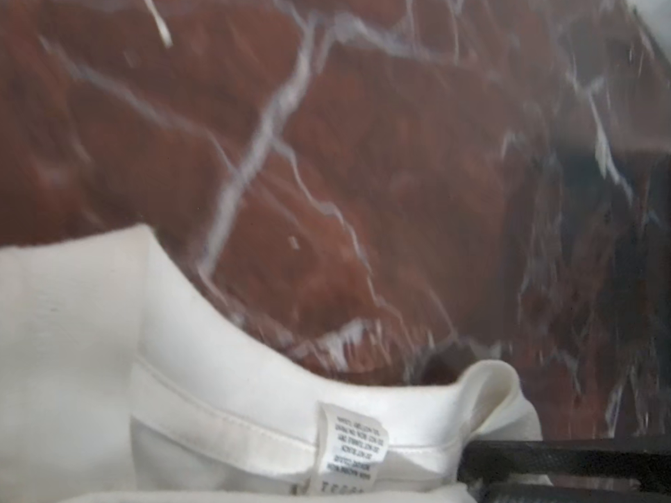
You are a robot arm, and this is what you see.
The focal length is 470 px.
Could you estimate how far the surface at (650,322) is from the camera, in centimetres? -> 36.8 centimetres.
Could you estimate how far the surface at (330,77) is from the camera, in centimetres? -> 15.0 centimetres.
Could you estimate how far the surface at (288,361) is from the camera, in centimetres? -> 12.5 centimetres.
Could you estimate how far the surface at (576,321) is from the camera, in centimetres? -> 28.0 centimetres.
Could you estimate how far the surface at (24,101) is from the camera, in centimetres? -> 8.2 centimetres.
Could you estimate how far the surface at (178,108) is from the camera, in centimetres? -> 10.9 centimetres.
